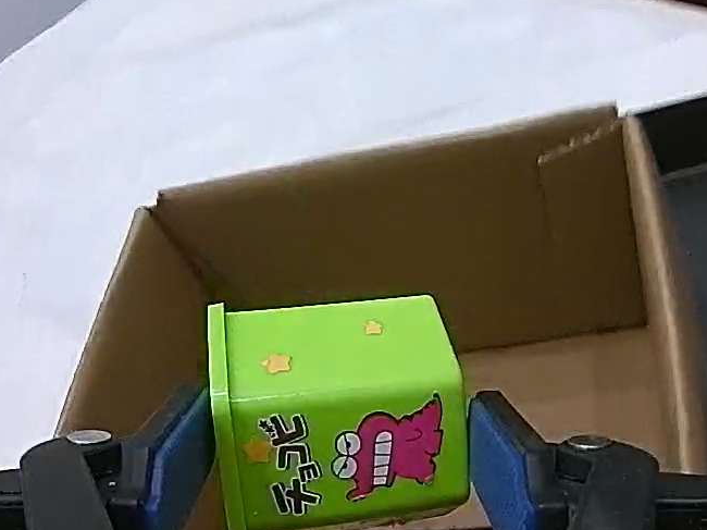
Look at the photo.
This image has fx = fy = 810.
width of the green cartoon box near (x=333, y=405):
4 cm.
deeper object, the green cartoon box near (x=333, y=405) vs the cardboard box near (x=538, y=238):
The cardboard box.
